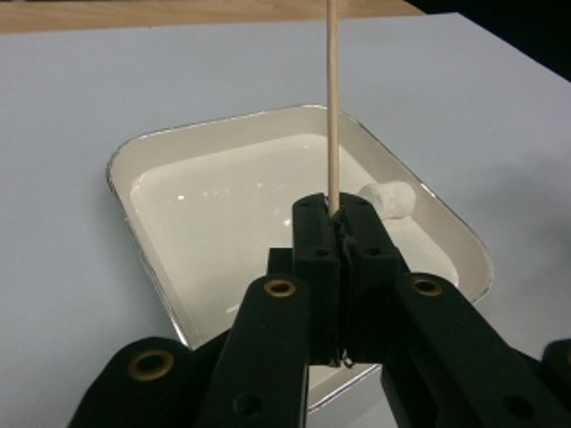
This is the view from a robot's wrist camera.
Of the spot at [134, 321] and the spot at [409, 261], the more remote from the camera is the spot at [409, 261].
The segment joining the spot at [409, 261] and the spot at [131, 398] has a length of 17 cm.
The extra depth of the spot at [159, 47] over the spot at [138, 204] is 10 cm.
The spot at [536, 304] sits 20 cm from the camera.
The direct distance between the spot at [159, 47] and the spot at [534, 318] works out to 30 cm.
